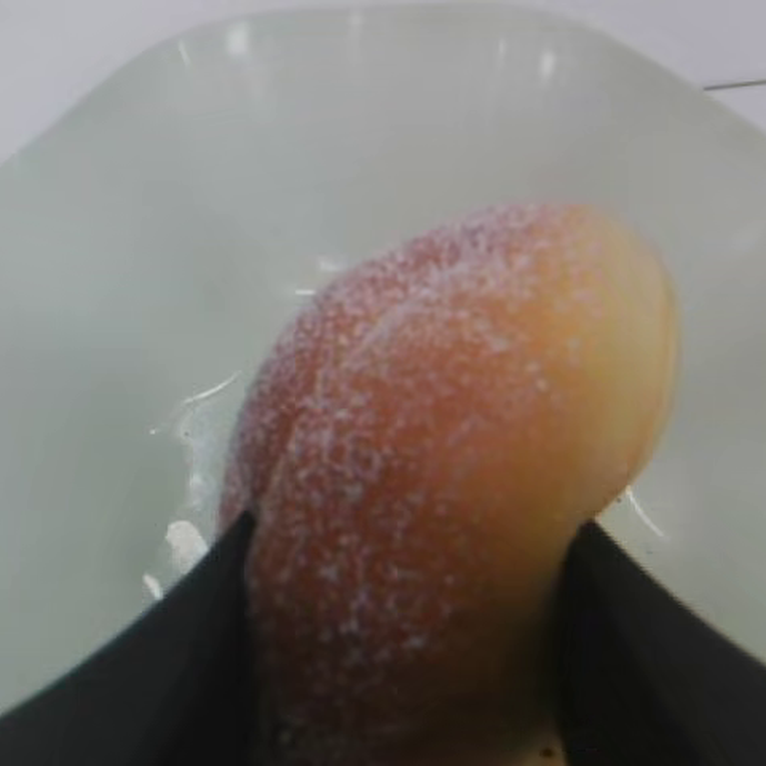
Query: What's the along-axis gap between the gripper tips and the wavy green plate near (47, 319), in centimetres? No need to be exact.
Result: 6 centimetres.
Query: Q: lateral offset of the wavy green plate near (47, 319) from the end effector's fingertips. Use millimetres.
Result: 78 millimetres to the left.
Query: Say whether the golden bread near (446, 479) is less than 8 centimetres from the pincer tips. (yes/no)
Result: Yes.
